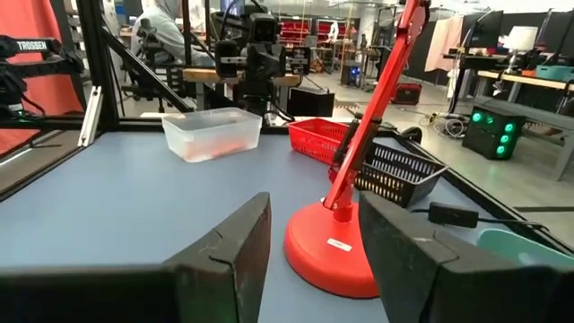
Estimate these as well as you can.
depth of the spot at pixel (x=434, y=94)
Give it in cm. The camera sees the spot at pixel (x=434, y=94) at a depth of 570.1 cm.
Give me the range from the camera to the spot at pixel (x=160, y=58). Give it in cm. Seen from the camera, the spot at pixel (x=160, y=58) lies at a depth of 199.7 cm.
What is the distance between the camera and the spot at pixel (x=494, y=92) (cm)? The distance from the camera to the spot at pixel (x=494, y=92) is 317.6 cm.
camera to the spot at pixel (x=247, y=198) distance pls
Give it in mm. The distance between the lens and the spot at pixel (x=247, y=198) is 445 mm.
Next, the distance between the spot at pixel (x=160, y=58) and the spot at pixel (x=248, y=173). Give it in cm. Measured point to point, the spot at pixel (x=160, y=58) and the spot at pixel (x=248, y=173) are 182.0 cm apart.
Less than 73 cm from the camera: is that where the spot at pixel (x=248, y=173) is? Yes
